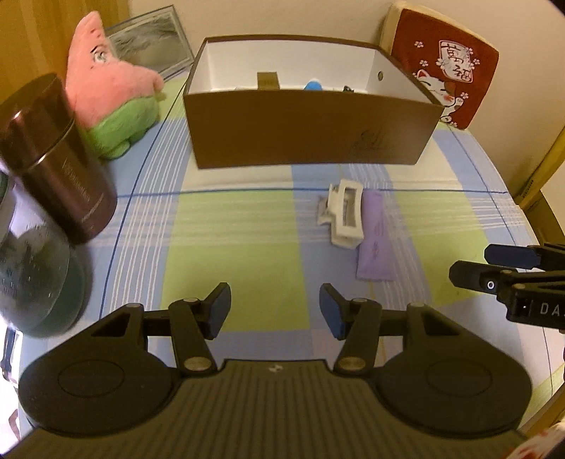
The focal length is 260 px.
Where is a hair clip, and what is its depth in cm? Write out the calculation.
Location: (344, 215)
Edges: (317, 213), (361, 213)
Size in the image = 361 - 317 = 44 px
True size ≈ 5.2 cm
Depth = focal length * true size / size in the image = 260 * 5.2 / 44 = 30.7 cm
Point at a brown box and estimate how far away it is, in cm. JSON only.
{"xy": [307, 131], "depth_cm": 30.8}
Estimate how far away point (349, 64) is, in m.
0.447
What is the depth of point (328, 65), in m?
0.449
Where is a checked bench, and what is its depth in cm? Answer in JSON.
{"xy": [247, 240], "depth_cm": 28.9}
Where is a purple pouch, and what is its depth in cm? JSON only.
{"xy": [376, 244], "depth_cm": 27.4}
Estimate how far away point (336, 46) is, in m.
0.412
